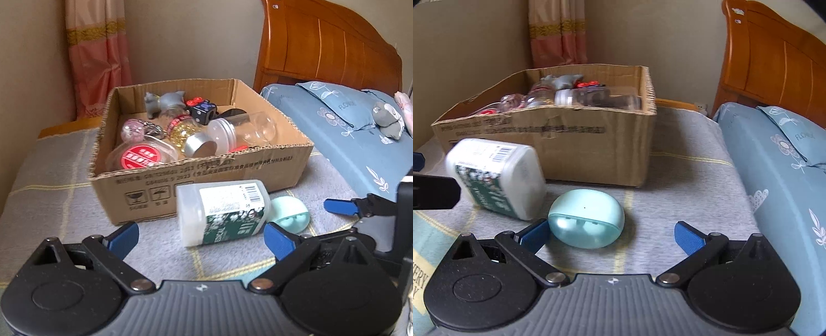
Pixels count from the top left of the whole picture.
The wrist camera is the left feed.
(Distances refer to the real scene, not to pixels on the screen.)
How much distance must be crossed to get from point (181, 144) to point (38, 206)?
0.219 meters

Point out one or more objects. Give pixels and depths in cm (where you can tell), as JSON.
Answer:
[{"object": "grey blanket", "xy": [49, 189], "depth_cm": 23.5}, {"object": "mint earbud case", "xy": [290, 215], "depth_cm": 21.9}, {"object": "silver cap", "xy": [200, 145], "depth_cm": 24.7}, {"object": "round red-labelled lid", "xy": [141, 158], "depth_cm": 22.1}, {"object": "clear jar", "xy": [237, 130]}, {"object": "green label", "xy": [222, 212], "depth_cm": 17.1}]

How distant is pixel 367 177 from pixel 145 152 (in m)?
0.636

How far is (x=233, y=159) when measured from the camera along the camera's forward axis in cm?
20.0

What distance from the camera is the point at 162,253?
0.649 feet

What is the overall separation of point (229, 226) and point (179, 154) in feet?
0.376

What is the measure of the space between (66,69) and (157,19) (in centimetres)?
51.4

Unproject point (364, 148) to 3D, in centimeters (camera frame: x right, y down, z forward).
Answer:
(62.6, -8.5, 63.4)

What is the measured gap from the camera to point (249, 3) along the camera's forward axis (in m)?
0.839

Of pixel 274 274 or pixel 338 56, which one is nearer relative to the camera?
pixel 274 274

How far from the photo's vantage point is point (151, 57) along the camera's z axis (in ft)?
3.067

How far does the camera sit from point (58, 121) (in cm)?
56.0

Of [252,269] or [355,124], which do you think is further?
[355,124]

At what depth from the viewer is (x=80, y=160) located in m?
0.286

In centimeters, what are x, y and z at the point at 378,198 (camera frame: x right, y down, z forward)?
(21.8, 3.6, 19.1)

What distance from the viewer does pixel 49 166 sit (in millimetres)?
267

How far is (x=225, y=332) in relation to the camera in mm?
39

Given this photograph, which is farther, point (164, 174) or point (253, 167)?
point (253, 167)
